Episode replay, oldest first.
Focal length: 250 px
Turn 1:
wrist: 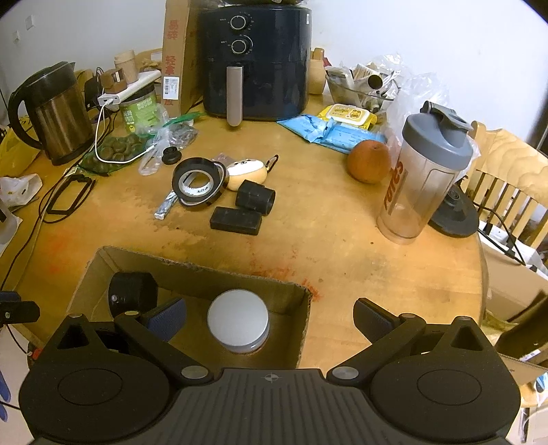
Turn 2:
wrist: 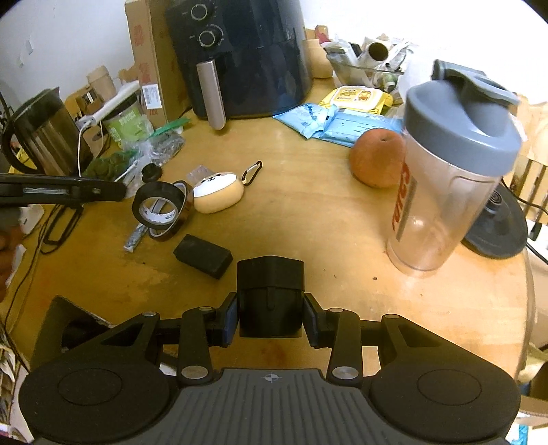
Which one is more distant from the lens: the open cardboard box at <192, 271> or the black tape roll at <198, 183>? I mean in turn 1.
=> The black tape roll
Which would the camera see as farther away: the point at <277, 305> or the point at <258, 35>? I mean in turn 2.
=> The point at <258, 35>
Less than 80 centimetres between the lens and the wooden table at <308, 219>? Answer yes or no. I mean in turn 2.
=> Yes
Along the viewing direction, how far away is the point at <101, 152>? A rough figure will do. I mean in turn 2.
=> 57 centimetres
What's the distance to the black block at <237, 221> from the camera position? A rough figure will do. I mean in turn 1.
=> 35 centimetres
